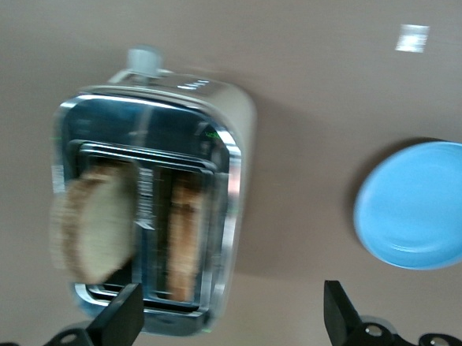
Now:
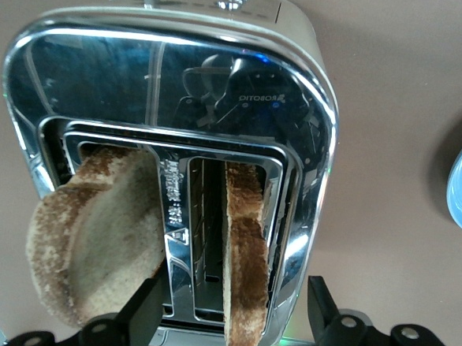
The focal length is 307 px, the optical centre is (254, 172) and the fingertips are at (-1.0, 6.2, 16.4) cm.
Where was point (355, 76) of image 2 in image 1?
[287, 136]
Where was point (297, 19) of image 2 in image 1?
[235, 97]
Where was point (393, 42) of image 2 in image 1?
[310, 114]
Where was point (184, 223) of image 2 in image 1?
[150, 211]
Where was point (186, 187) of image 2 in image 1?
[153, 187]
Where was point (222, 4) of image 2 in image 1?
[180, 86]
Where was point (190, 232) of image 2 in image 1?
[154, 217]
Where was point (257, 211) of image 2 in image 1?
[192, 201]
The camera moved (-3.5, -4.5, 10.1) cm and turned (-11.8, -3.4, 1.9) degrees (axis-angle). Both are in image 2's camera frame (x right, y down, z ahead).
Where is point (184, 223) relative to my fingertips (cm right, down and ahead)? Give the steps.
In image 1: (150, 211)
Lens distortion: small
Without the rotation = (150, 211) rotated by (11.8, 3.4, -1.9) degrees = (171, 150)
Disparity in y = 150 - 223 = -73 px
Pixels from centre = 150 - 172 = -22 px
Depth = (focal length * move down - pixels from centre * move ahead) / disparity = (307 * (-4.5) - (-22) * 10.1) / (-73) = (-1381.5 - (-222.2)) / (-73) = -1159.3 / (-73) = 15.9 cm
Right of the camera = (x - centre x) * depth / focal length = (184 - 254) * 15.9 / 307 = -3.6 cm
Down from the camera = (y - centre y) * depth / focal length = (223 - 172) * 15.9 / 307 = 2.6 cm
From the fingertips = (right, down, depth) - fingertips = (-3.6, 2.6, 15.9) - (-1.0, 6.2, 16.4) = (-2.6, -3.6, -0.5) cm
Between the fingers? no
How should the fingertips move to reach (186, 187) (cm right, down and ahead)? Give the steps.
In image 1: (153, 187)
Lens distortion: small
Without the rotation = (153, 187) rotated by (11.8, 3.4, -1.9) degrees = (171, 127)
Disparity in y = 127 - 187 = -60 px
Pixels from centre = 127 - 172 = -45 px
Depth = (focal length * move down - pixels from centre * move ahead) / disparity = (307 * (-4.5) - (-45) * 10.1) / (-60) = (-1381.5 - (-454.5)) / (-60) = -927 / (-60) = 15.4 cm
Right of the camera = (x - centre x) * depth / focal length = (186 - 254) * 15.4 / 307 = -3.4 cm
Down from the camera = (y - centre y) * depth / focal length = (187 - 172) * 15.4 / 307 = 0.8 cm
From the fingertips = (right, down, depth) - fingertips = (-3.4, 0.8, 15.4) - (-1.0, 6.2, 16.4) = (-2.4, -5.4, -1.0) cm
Between the fingers? no
